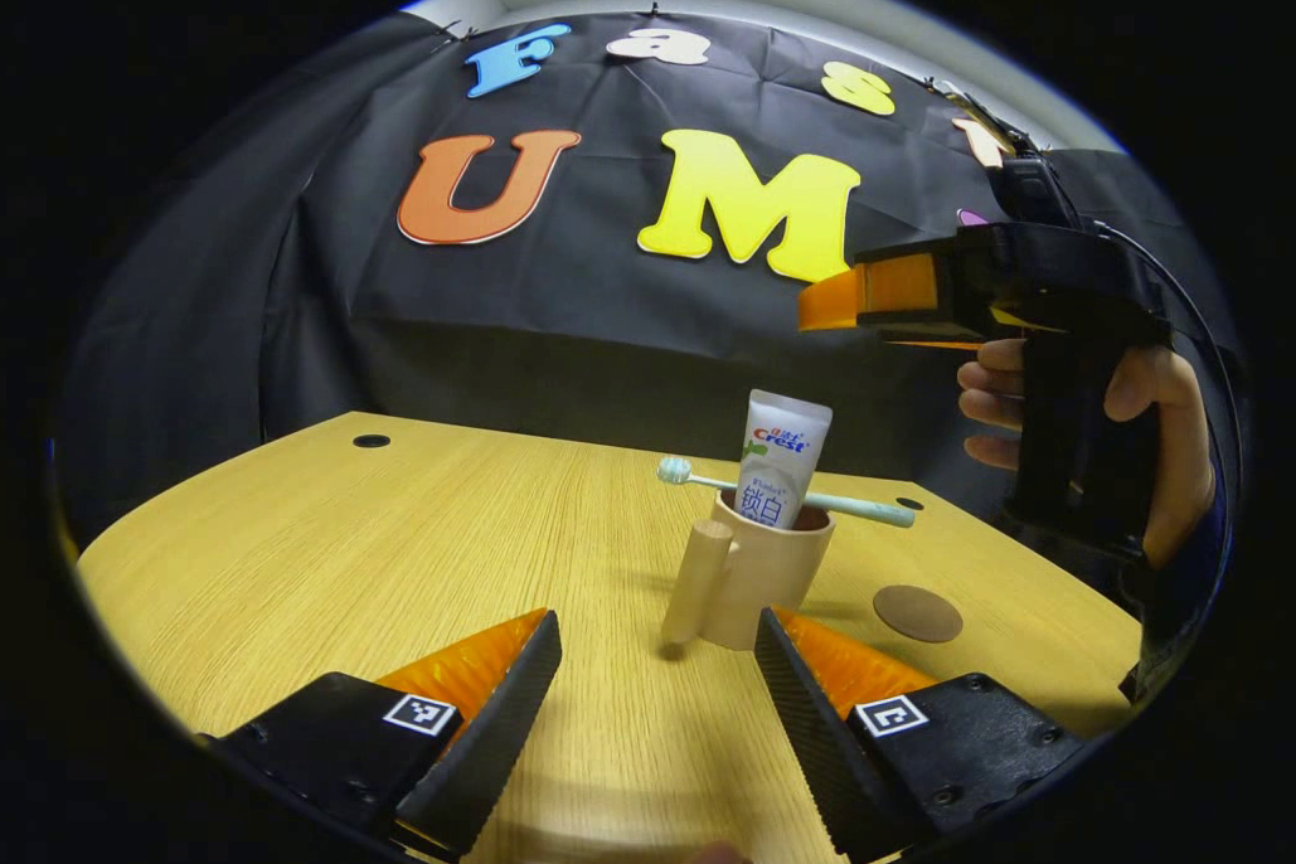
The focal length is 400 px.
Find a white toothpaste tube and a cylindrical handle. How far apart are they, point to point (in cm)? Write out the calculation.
White toothpaste tube: at (786, 431), depth ≈ 17.7 cm
Cylindrical handle: at (707, 534), depth ≈ 16.8 cm
Difference in the image plane ≈ 6.3 cm
Depth difference = 17.7 - 16.8 = 0.9 cm
Total distance = sqrt(difference in the image plane^2 + depth difference^2) = sqrt(6.3^2 + 0.9^2) = 6.4 cm
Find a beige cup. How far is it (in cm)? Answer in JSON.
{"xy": [747, 578], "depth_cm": 18.9}
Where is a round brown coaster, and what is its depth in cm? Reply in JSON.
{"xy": [908, 607], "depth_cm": 26.4}
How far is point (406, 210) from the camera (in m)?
0.413
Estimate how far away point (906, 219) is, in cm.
48.4
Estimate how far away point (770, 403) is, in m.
0.181
